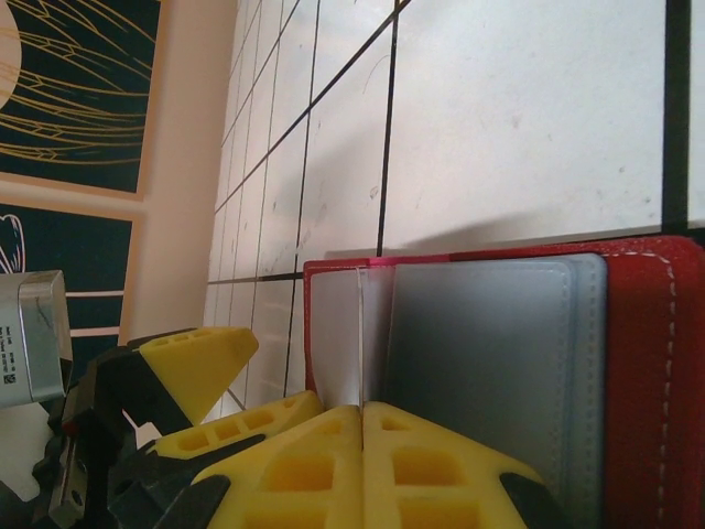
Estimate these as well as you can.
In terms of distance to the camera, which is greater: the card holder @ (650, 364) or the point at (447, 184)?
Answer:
The point at (447, 184).
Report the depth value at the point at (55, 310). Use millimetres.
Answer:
About 157 mm.
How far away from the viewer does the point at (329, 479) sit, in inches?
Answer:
About 2.8 in.
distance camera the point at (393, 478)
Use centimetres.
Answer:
About 6.3 cm.
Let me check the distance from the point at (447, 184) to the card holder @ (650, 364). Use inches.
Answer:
About 2.9 in.
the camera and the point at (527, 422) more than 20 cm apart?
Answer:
No.
